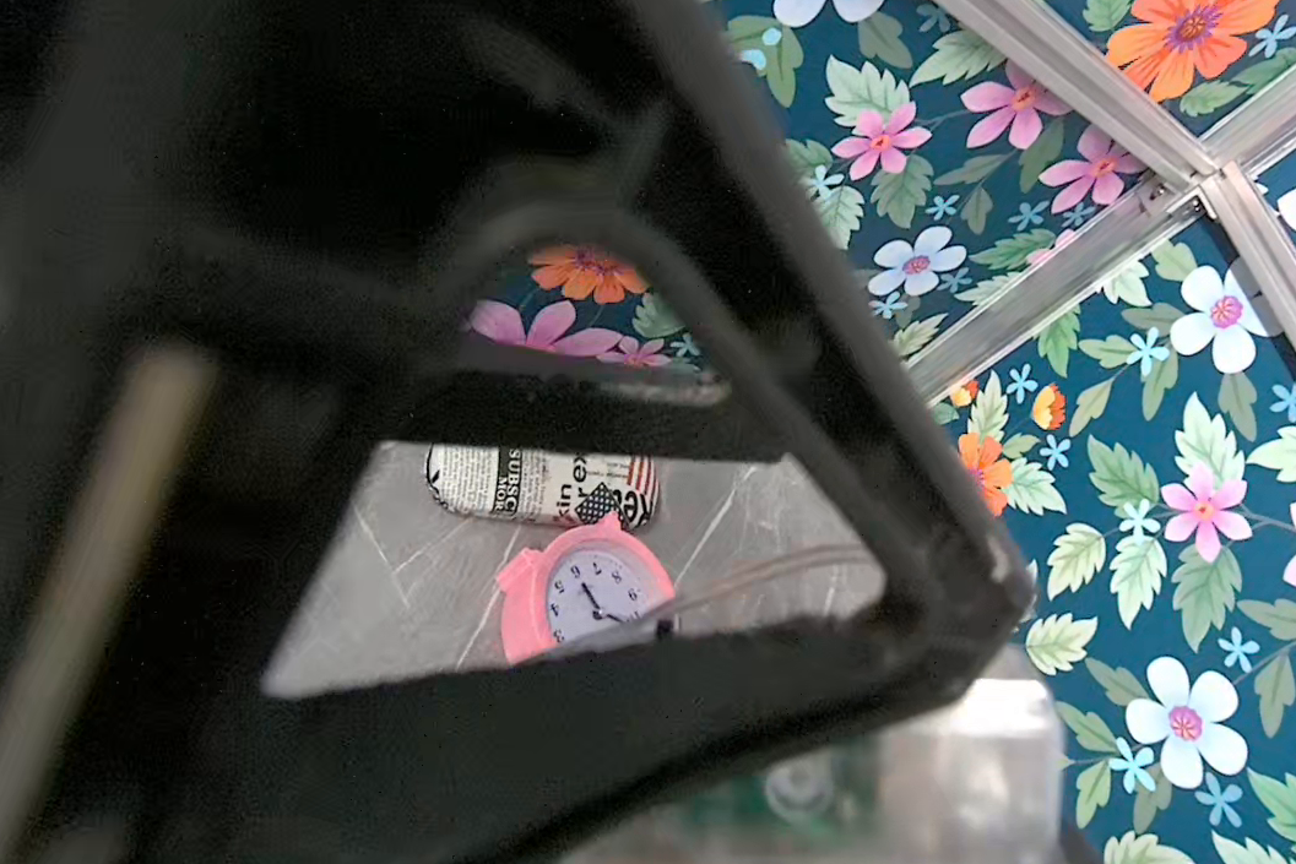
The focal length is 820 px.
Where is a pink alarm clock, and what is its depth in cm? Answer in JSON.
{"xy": [589, 583], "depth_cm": 53.4}
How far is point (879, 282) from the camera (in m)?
0.716
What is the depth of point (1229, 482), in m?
0.630
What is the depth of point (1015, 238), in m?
0.704
